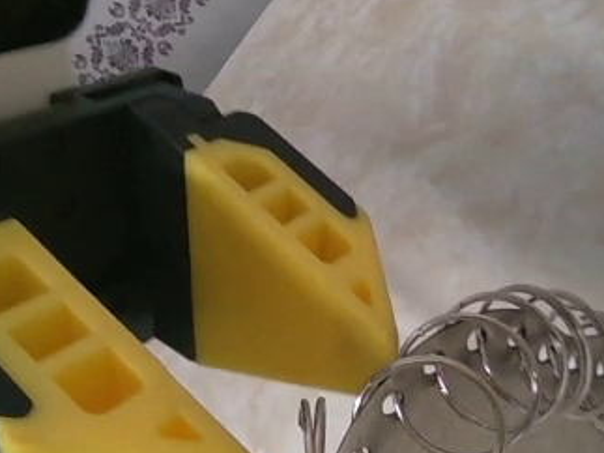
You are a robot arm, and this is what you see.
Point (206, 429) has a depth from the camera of 11.0 centimetres.
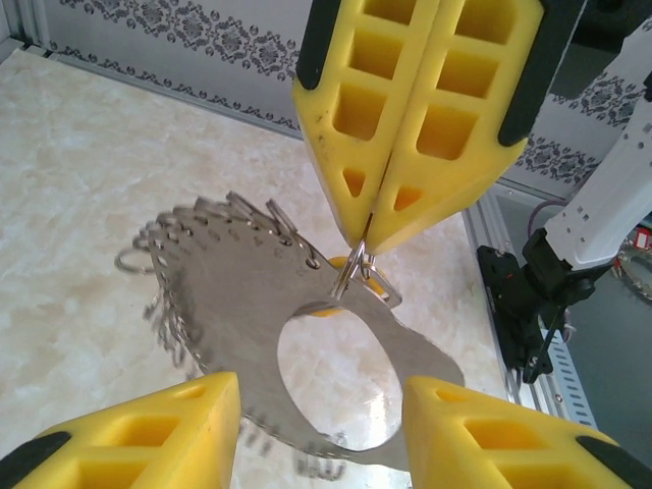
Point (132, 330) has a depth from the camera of 37.8 centimetres.
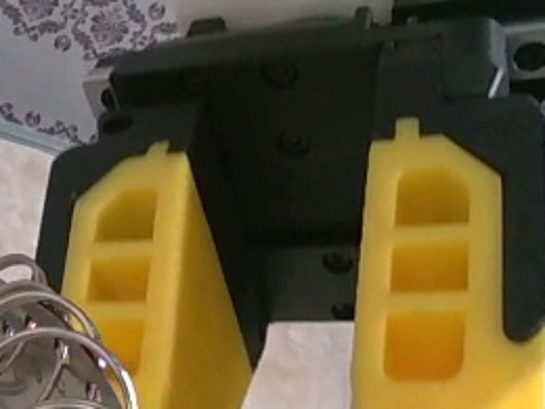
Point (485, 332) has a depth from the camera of 11.4 centimetres.
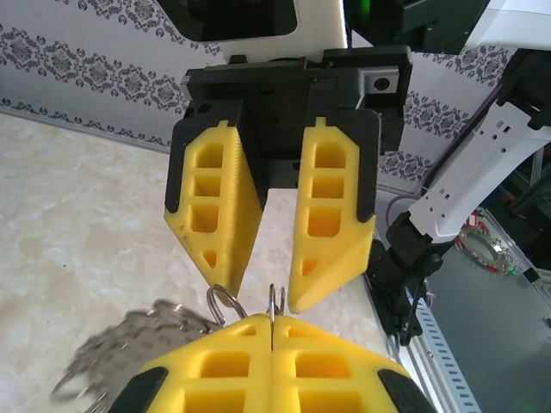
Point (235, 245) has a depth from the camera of 12.6 centimetres.
